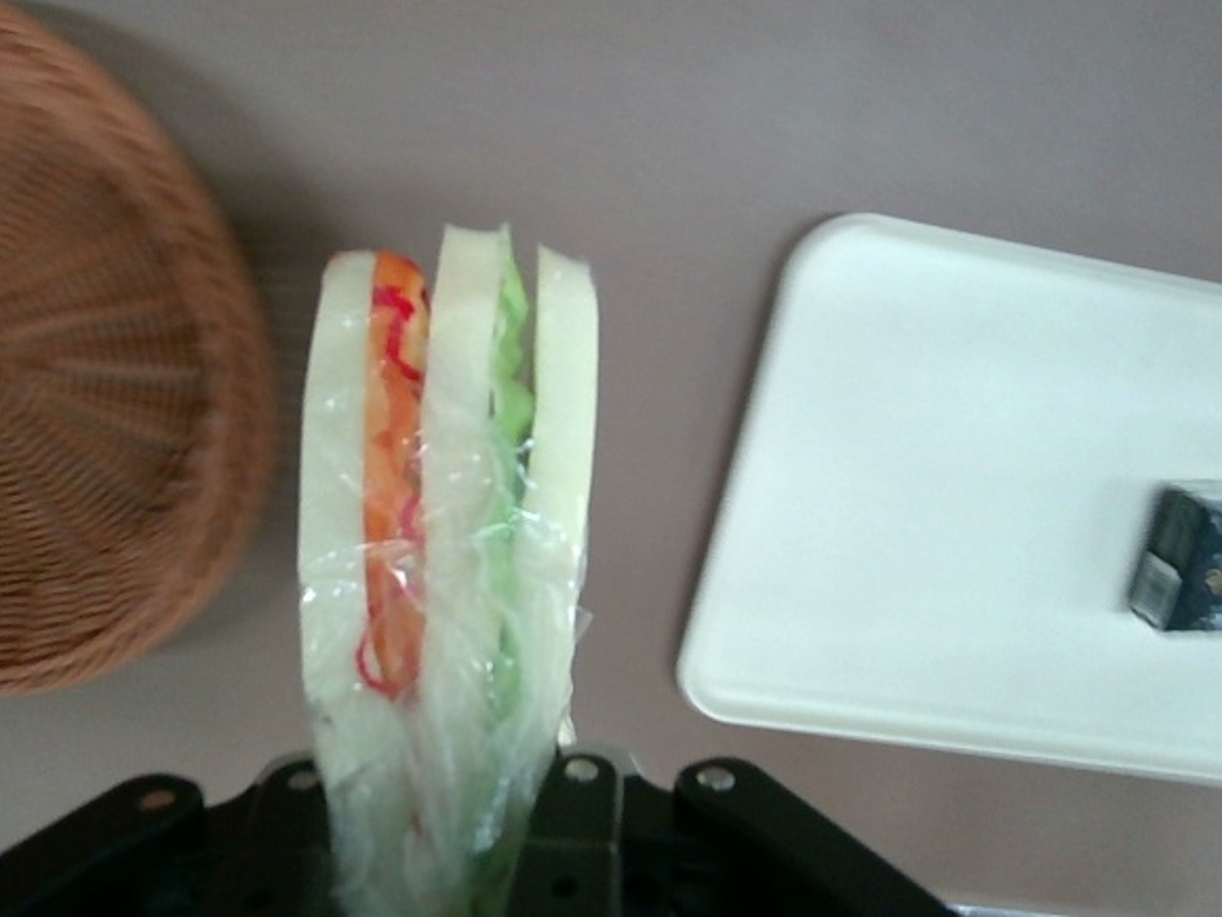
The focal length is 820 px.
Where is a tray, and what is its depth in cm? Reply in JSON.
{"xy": [902, 536], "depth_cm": 40.3}
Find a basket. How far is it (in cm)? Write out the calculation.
Pixel: (41, 327)
Edge pixels: (83, 55), (83, 677)
Apparent size = 677 - 55 = 622 px
True size ≈ 24.9 cm
Depth = focal length * true size / apparent size = 820 * 24.9 / 622 = 32.8 cm
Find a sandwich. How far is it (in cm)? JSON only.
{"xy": [441, 536], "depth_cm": 12.1}
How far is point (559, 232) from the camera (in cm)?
35.3
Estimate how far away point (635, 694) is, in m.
0.421
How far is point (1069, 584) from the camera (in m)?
0.417
